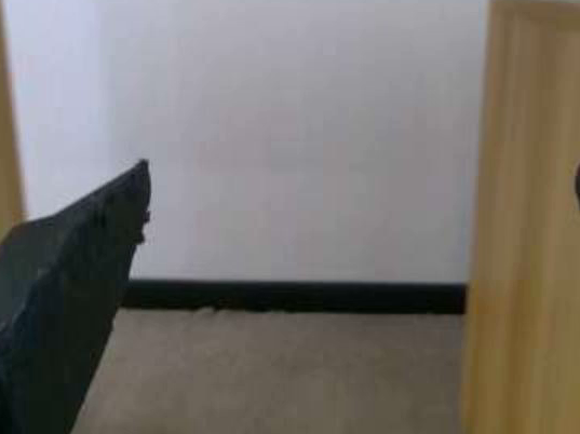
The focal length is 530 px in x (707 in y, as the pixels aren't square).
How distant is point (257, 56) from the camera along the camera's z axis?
935 mm

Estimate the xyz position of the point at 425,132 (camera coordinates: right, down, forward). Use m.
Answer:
(0.249, -0.118, 0.949)

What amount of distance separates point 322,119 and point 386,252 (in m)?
0.23

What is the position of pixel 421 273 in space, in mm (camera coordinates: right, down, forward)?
(260, 82, 1025)

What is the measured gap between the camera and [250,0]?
909 millimetres

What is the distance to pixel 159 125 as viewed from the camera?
980 millimetres

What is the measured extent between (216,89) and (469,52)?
0.45 meters

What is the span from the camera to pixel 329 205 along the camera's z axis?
999 millimetres

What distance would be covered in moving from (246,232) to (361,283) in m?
0.24

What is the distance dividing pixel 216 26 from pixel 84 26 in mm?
231

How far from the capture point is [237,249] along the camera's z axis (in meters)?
1.04

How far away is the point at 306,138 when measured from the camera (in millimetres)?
969

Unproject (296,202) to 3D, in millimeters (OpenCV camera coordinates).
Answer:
(14, -23, 1002)

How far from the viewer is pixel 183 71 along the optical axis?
95.1 centimetres

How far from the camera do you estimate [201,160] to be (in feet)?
3.26

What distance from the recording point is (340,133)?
96.1cm

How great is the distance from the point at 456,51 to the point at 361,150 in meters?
0.21

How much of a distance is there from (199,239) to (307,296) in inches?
8.93
